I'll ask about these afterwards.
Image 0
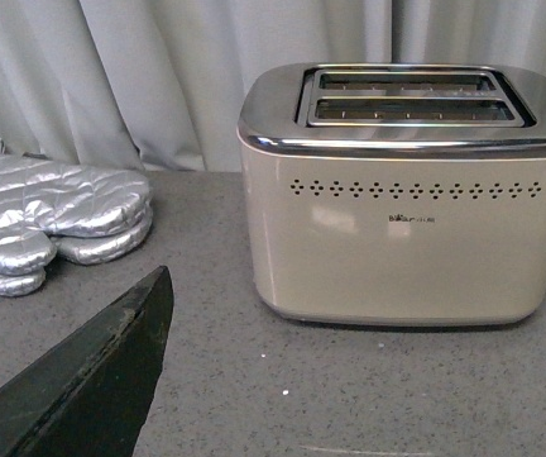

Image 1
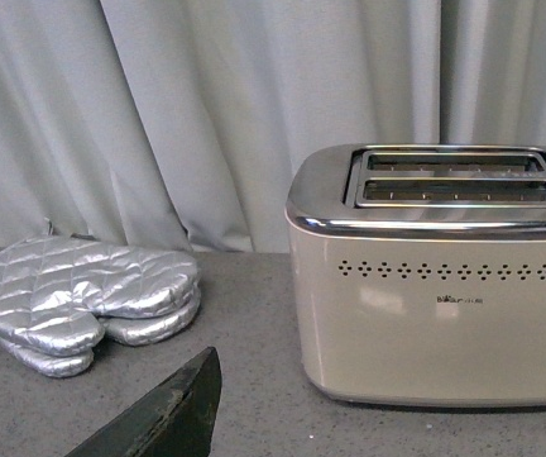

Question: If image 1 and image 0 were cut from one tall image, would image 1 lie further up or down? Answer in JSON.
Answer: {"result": "up"}

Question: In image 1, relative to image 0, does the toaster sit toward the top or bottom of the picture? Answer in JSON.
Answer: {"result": "bottom"}

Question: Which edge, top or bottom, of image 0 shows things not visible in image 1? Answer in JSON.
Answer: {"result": "bottom"}

